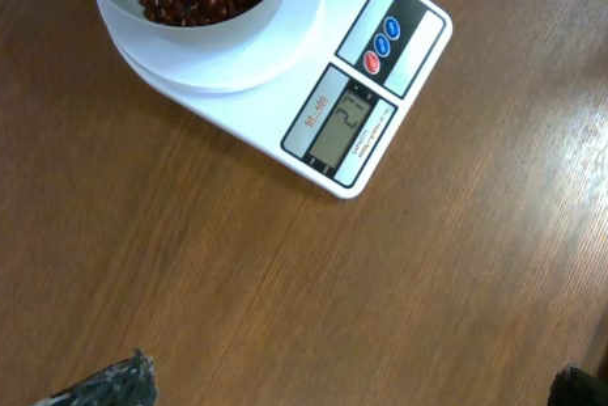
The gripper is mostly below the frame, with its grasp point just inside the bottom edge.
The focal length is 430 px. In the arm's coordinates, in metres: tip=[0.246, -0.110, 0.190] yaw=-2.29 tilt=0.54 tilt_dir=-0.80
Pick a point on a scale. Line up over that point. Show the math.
Scale: at (304, 76)
Going straight down, the gripper lands at: (342, 309)
Offset right in the picture ≈ -0.029 m
Offset up in the picture ≈ 0.154 m
Picture right, in the arm's axes = (cos(yaw), sin(yaw)) = (cos(-2.29), sin(-2.29)) = (-0.659, -0.752)
Picture up, in the arm's axes = (-sin(yaw), cos(yaw)) = (0.752, -0.659)
Move = offset right · picture right + offset up · picture up = -0.029 · (-0.659, -0.752) + 0.154 · (0.752, -0.659) = (0.135, -0.080) m
New position = tip + move = (0.246, -0.110) + (0.135, -0.080) = (0.381, -0.190) m
Distance to move = √(0.135² + (-0.080)²) = 0.157 m
Lined up already (within 0.02 m)? 0.157 ≥ 0.02, so no
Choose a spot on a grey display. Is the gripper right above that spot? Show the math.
Grey display: at (351, 111)
Going straight down, the gripper lands at: (342, 309)
Offset right in the picture ≈ 0.003 m
Offset up in the picture ≈ 0.133 m
Picture right, in the arm's axes = (cos(yaw), sin(yaw)) = (cos(-2.29), sin(-2.29)) = (-0.659, -0.752)
Picture up, in the arm's axes = (-sin(yaw), cos(yaw)) = (0.752, -0.659)
Move = offset right · picture right + offset up · picture up = 0.003 · (-0.659, -0.752) + 0.133 · (0.752, -0.659) = (0.098, -0.090) m
New position = tip + move = (0.246, -0.110) + (0.098, -0.090) = (0.344, -0.200) m
Distance to move = √(0.098² + (-0.090)²) = 0.133 m
Lined up (within 0.02 m)? 0.133 ≥ 0.02, so no
